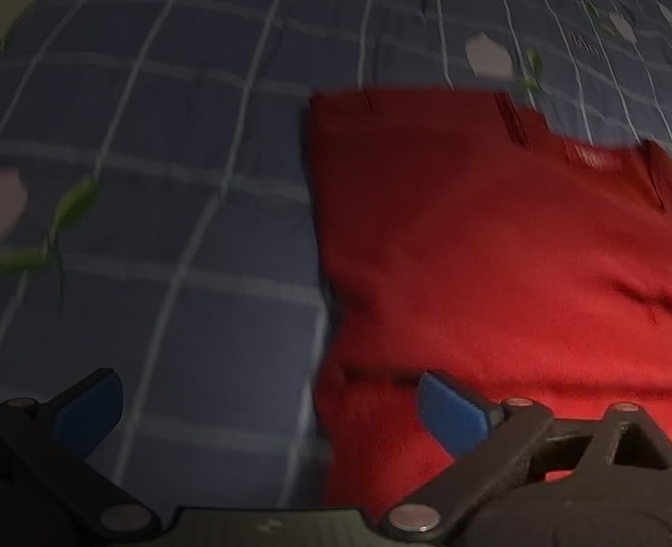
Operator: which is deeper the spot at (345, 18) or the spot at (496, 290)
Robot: The spot at (345, 18) is the more distant one.
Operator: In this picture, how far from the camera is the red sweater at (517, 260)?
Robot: The camera is 25 cm from the red sweater at (517, 260).
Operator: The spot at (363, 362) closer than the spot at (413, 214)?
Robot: yep
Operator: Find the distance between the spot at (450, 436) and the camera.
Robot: Its depth is about 12 cm.
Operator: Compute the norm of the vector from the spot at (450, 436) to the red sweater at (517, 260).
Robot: Around 16 cm.
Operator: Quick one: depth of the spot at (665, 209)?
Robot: I'd say 33 cm.
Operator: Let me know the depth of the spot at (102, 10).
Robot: I'd say 27 cm.
